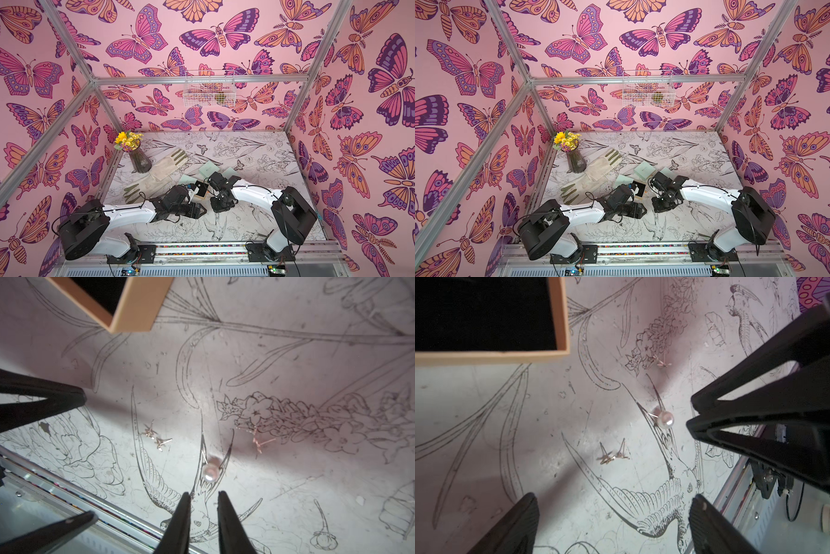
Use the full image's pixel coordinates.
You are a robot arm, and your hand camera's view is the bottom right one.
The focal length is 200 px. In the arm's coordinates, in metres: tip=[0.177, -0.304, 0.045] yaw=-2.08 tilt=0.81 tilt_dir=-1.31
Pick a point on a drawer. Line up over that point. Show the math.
Drawer: pixel (440, 283)
Where the gripper would land: (578, 481)
Offset right in the picture: about -0.067 m
Offset up in the picture: about 0.084 m
Picture right, in the arm's axes = (cos(yaw), sin(yaw)) = (cos(-2.08), sin(-2.08)) = (-0.487, -0.873)
Picture up, in the arm's axes = (-sin(yaw), cos(yaw)) = (0.873, -0.487)
Move = offset right * picture right + offset up * picture up = -0.067 * (-0.487, -0.873) + 0.084 * (0.873, -0.487) = (0.106, 0.018) m
New position = tip + move = (0.177, -0.304) + (0.106, 0.018) = (0.283, -0.286) m
Length of the move = sqrt(0.106^2 + 0.018^2) = 0.108 m
Lined up already (within 0.02 m)? 0.108 >= 0.02, so no
